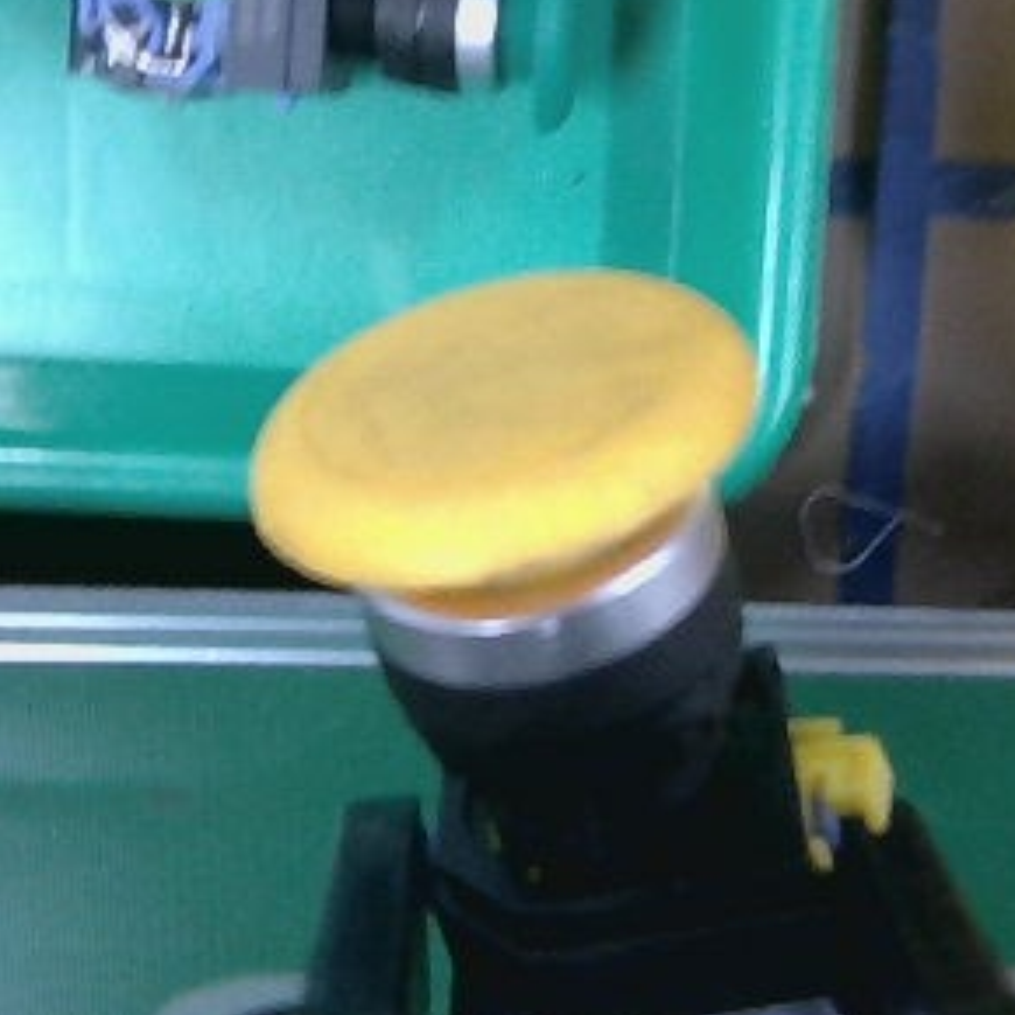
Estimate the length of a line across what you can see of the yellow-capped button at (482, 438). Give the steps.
Real size ≈ 4.1 cm
Endpoints: (254, 496), (753, 371)
Apparent size = √((753 − 254)² + (496 − 371)²) = 514 px
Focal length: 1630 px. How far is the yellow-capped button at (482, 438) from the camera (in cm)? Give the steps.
Depth = focal length × real size / apparent size = 1630 × 4.1 / 514 = 13.0 cm
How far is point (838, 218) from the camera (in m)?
0.28
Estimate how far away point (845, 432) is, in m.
0.28
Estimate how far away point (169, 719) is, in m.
0.23
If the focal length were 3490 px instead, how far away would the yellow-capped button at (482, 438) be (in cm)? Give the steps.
Depth = focal length × real size / apparent size = 3490 × 4.1 / 514 = 27.8 cm
